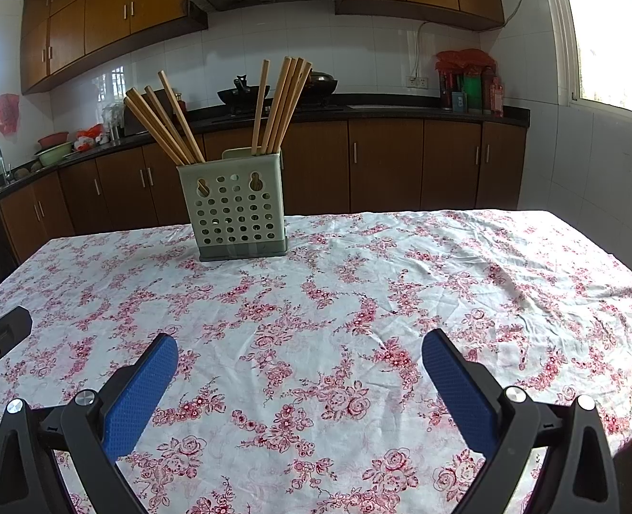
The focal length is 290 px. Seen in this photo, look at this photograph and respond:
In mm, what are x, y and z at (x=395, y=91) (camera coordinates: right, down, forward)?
(578, -1156, 1789)

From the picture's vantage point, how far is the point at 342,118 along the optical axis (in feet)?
4.50

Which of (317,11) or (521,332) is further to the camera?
(317,11)

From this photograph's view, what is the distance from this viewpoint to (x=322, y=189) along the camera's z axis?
1.55 meters

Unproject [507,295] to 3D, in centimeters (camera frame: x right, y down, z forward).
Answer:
(23.1, 4.7, 29.9)

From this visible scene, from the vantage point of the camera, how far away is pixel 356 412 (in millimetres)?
200

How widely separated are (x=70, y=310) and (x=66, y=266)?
16.8 centimetres

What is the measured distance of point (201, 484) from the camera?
0.473ft

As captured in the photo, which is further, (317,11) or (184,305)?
(317,11)

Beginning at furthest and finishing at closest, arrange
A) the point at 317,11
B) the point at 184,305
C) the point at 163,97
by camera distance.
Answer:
1. the point at 163,97
2. the point at 317,11
3. the point at 184,305

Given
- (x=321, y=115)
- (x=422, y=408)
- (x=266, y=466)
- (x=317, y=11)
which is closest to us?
(x=266, y=466)

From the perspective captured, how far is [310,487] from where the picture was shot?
149 millimetres

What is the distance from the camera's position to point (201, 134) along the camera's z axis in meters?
1.36

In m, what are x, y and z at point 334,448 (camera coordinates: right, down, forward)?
(0.015, 0.134, 0.175)

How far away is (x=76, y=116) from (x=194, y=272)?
2.56 metres

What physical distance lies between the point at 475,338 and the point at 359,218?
12.33 inches

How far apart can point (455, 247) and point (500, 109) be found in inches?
63.12

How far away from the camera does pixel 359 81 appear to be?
69.08 inches

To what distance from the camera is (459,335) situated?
258 mm

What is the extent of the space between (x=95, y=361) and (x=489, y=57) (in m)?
2.46

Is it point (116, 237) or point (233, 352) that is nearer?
point (233, 352)

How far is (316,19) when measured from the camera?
1.52 metres

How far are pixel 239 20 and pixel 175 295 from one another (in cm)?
205.1
